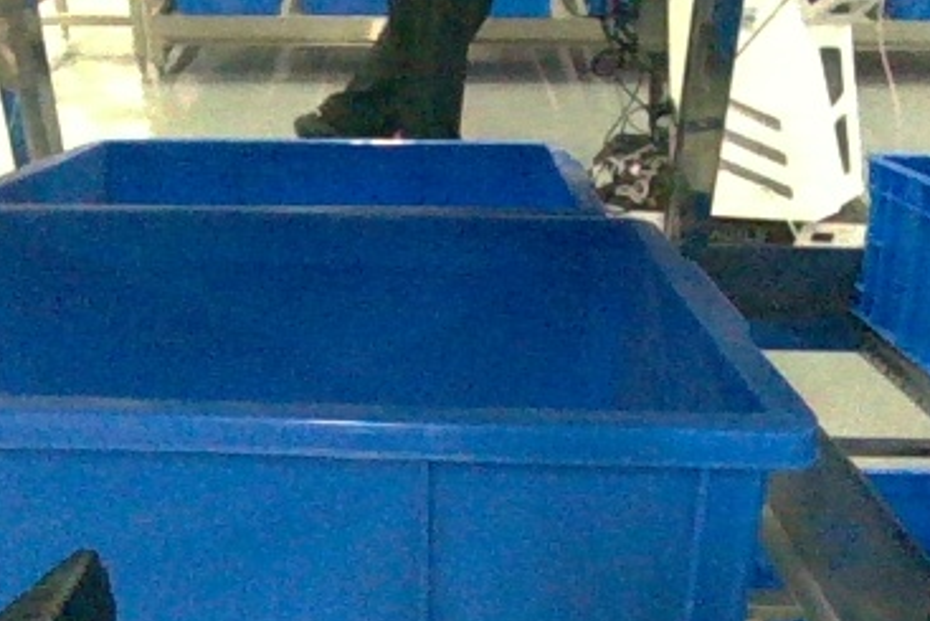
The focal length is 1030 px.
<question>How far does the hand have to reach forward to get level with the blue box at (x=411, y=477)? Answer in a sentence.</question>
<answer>The forward distance from the fingertips along the tool axis to the blue box at (x=411, y=477) is 21.2 cm.</answer>
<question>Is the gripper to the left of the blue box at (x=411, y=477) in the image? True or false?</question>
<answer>false</answer>
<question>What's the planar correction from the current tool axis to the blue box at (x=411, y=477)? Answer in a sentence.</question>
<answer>The gripper should go 1.9 cm to the left and 16.0 cm down.</answer>
